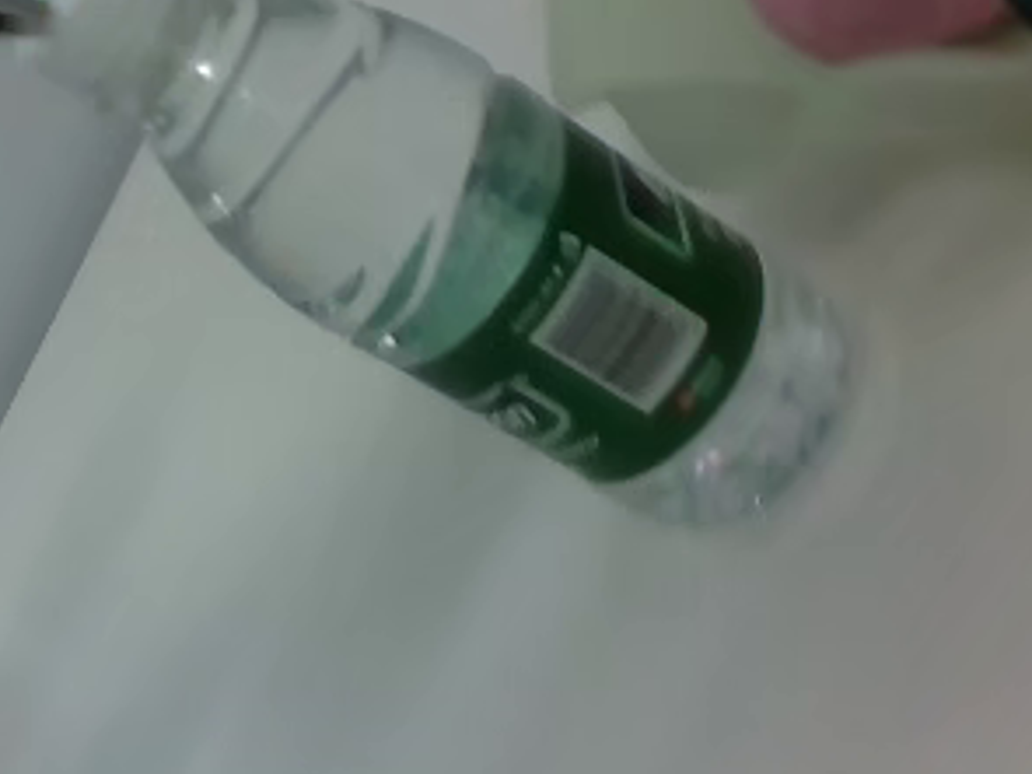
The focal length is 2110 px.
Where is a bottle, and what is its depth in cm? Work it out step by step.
Pixel: (397, 183)
Edges: (351, 340), (514, 82)
Apparent span = √((514 - 351)² + (340 - 82)²) = 305 px
Real span ≈ 5.7 cm
Depth = focal length · real span / apparent span = 2110 · 5.7 / 305 = 39.4 cm
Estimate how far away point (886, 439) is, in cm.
41.1
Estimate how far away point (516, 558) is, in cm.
50.1
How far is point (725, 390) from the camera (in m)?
0.410
